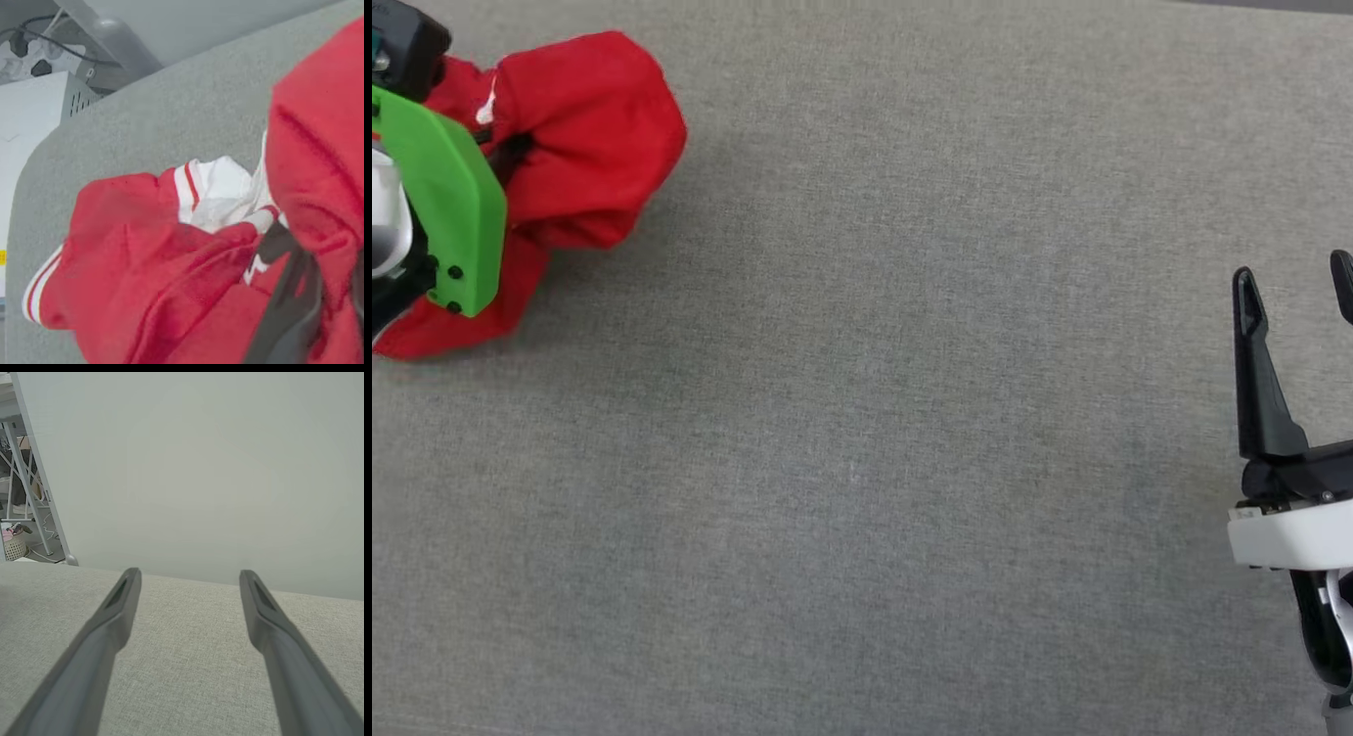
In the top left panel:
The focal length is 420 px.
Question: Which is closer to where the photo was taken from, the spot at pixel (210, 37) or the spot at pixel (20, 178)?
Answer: The spot at pixel (20, 178)

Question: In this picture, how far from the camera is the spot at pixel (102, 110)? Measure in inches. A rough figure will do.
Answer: 15 in

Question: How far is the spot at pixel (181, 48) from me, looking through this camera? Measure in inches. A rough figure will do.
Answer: 25 in

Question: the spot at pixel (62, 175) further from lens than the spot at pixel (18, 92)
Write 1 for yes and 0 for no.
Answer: 0

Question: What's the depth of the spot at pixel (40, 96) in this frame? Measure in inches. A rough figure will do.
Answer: 28 in

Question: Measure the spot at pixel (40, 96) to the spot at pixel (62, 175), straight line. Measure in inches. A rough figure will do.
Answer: 15 in

